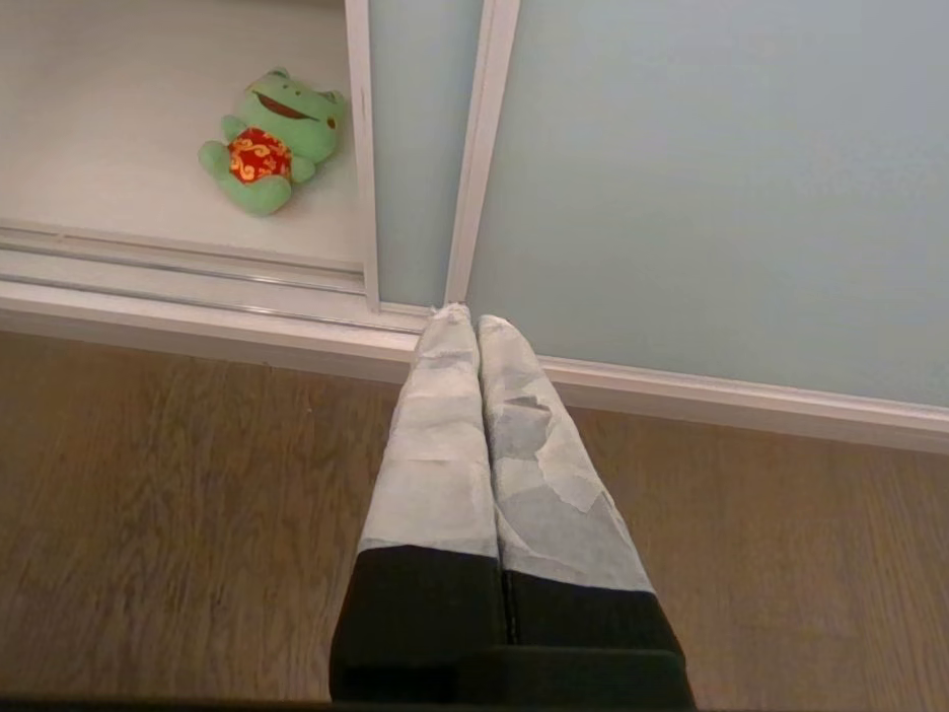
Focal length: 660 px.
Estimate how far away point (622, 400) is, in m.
0.736
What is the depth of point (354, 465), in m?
0.722
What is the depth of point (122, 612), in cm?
65.0
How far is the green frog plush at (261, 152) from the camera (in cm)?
77.2
